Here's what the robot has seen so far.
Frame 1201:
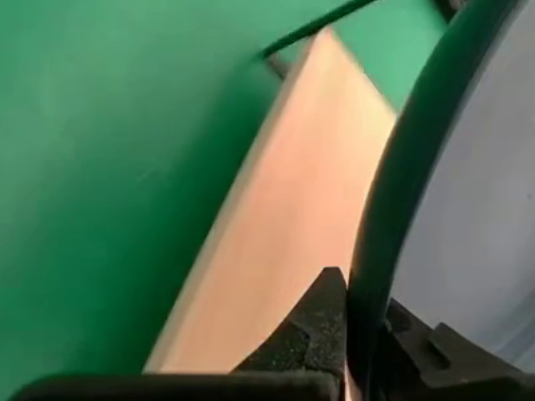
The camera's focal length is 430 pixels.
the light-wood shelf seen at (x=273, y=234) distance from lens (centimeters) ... 18.4
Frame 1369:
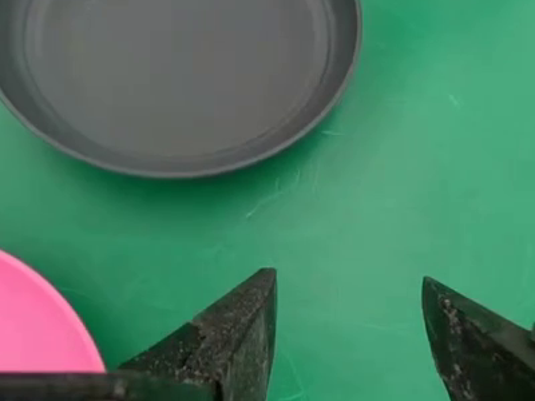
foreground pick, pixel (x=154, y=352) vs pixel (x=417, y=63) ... pixel (x=154, y=352)
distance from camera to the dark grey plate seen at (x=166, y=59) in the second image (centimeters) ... 24.0
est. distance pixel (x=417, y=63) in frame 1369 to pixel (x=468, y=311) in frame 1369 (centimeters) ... 20.6
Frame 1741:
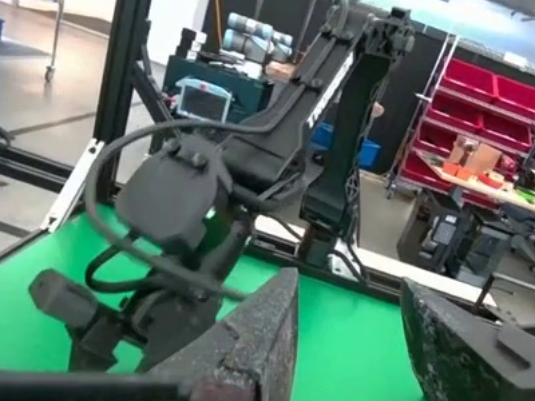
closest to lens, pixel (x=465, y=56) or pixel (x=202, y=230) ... pixel (x=202, y=230)
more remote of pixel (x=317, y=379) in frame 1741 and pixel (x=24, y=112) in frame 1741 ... pixel (x=24, y=112) in frame 1741
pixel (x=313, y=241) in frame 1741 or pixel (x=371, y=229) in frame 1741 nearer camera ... pixel (x=313, y=241) in frame 1741
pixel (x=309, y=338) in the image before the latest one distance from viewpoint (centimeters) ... 19.9
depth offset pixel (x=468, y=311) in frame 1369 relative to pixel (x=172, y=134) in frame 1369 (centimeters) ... -14.7
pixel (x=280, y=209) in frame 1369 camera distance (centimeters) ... 21.9
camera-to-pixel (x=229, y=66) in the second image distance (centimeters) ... 24.0
